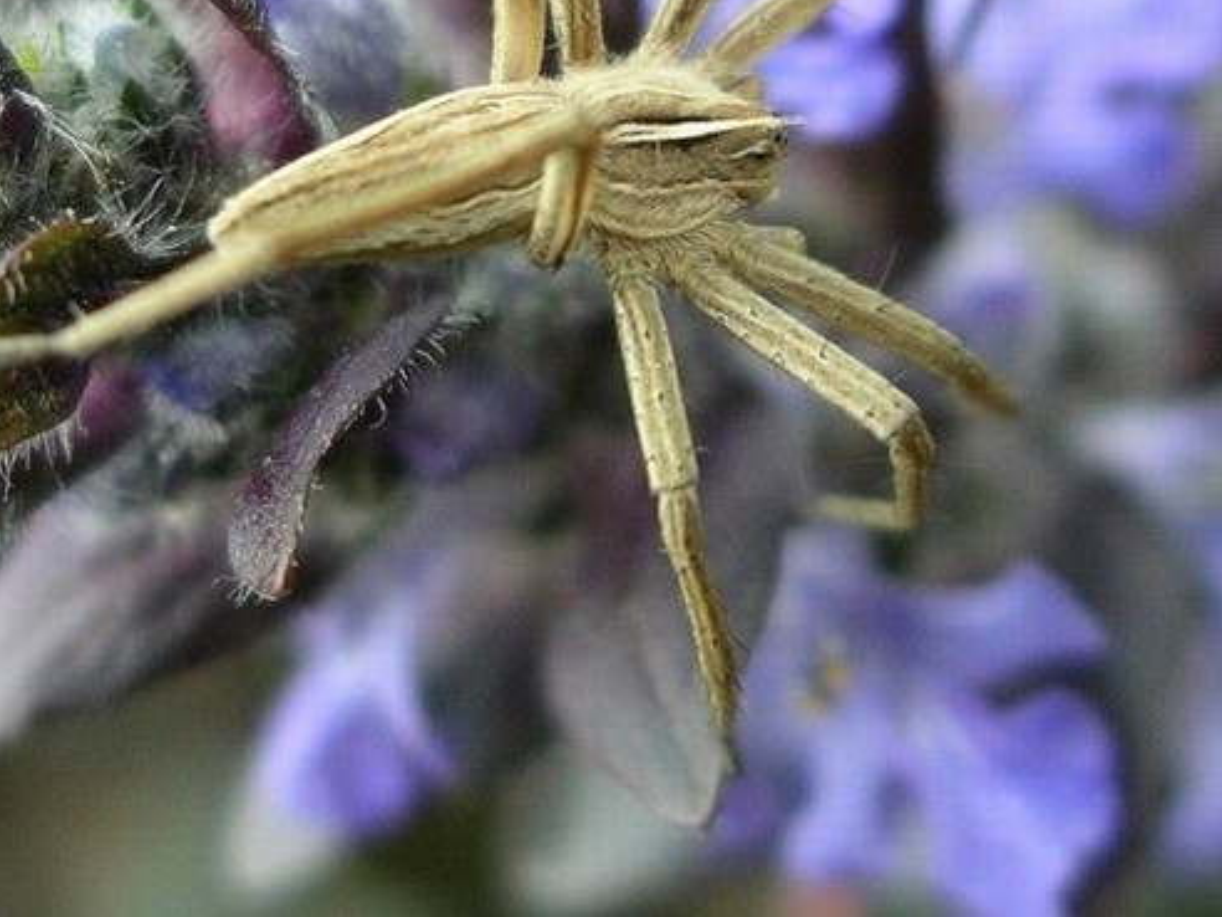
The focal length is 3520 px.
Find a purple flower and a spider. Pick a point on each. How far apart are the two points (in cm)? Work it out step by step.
Purple flower: pixel (401, 684), depth: about 8.2 cm
Spider: pixel (582, 160), depth: about 7.6 cm
Difference in the image plane: about 1.3 cm
Depth difference = 8.2 - 7.6 = 0.6 cm
Distance = sqrt(difference in the image plane^2 + depth difference^2) = sqrt(1.3^2 + 0.6^2) = 1.4 cm
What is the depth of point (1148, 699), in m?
0.085
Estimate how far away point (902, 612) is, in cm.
8.3
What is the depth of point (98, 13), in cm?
6.9
